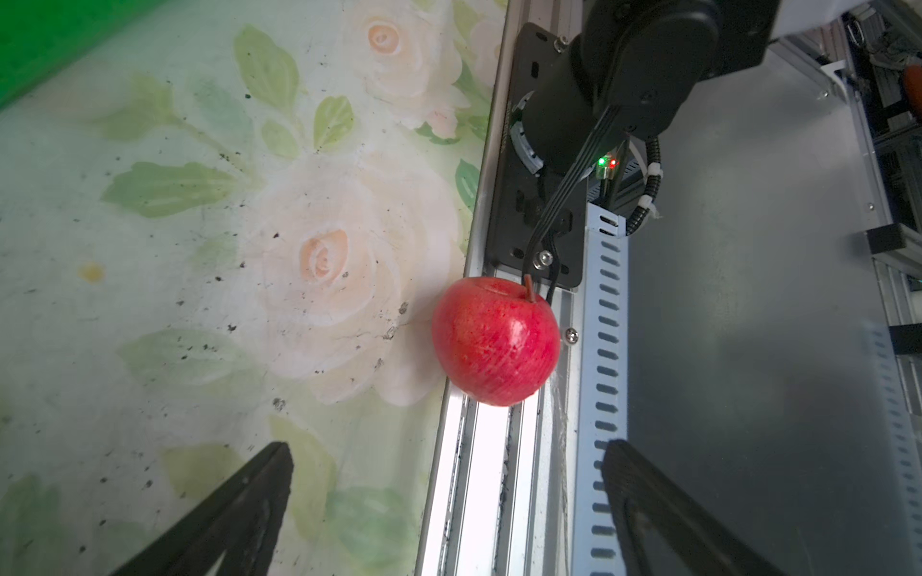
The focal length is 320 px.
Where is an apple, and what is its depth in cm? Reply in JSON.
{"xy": [494, 322], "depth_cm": 14.9}
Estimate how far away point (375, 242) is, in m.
0.188
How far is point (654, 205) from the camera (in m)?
0.275
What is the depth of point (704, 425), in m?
0.242
